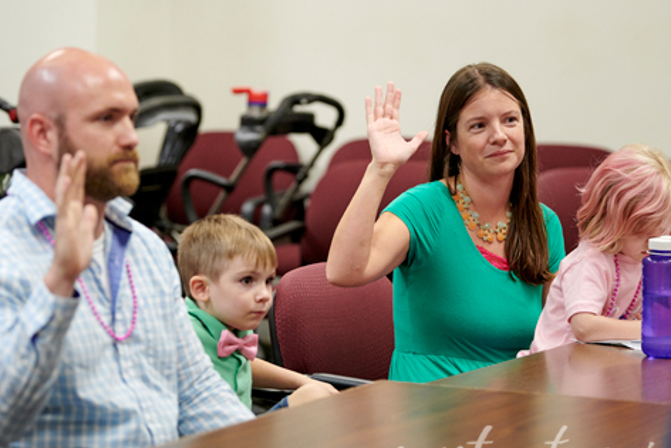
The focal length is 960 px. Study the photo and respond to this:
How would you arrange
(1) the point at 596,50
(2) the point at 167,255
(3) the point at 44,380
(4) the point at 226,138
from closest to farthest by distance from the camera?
(3) the point at 44,380 → (2) the point at 167,255 → (1) the point at 596,50 → (4) the point at 226,138

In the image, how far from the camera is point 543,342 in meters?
2.07

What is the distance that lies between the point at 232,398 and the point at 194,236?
1.65ft

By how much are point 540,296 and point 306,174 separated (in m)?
2.64

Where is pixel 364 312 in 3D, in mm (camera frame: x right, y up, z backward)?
(69, -208, -2274)

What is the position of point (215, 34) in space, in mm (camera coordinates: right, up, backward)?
(-767, 1206, -6069)

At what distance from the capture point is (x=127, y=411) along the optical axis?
4.72ft

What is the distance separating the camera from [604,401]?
1456mm

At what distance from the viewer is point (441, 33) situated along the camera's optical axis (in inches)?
204

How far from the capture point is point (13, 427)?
1282 mm

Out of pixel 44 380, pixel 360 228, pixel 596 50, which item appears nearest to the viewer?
pixel 44 380

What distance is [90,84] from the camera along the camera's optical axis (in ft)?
4.74

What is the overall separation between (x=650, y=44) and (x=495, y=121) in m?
2.78

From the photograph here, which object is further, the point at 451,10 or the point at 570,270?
the point at 451,10

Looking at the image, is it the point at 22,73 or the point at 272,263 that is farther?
the point at 22,73

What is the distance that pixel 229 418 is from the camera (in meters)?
1.63

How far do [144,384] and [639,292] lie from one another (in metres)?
1.12

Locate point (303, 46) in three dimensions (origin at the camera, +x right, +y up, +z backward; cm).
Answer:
(-19, 107, -573)

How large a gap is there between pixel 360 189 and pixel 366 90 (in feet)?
11.9

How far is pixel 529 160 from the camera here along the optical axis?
7.47 ft

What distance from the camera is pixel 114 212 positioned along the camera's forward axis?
159 cm

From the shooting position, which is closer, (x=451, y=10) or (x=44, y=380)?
(x=44, y=380)

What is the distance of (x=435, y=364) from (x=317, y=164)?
11.9ft
